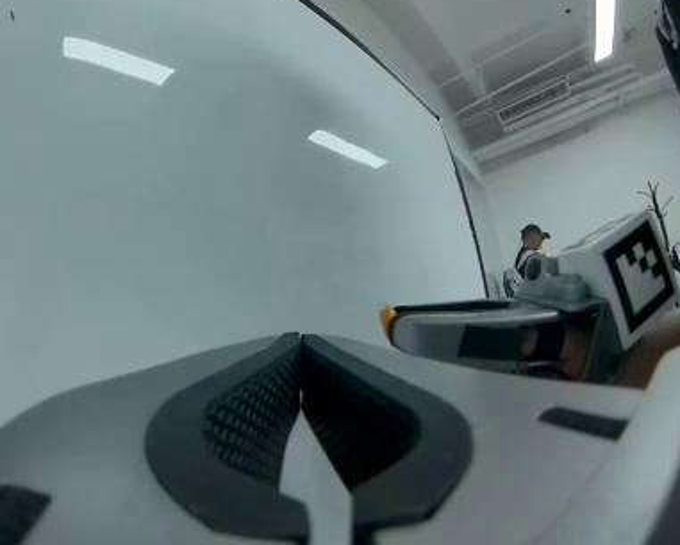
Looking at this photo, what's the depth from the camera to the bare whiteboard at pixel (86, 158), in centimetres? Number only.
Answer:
9.9
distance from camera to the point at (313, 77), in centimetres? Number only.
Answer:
25.6
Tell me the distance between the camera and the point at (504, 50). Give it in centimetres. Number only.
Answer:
203.5
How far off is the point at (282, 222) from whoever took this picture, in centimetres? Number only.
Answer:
20.2
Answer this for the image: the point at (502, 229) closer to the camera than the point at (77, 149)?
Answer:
No.
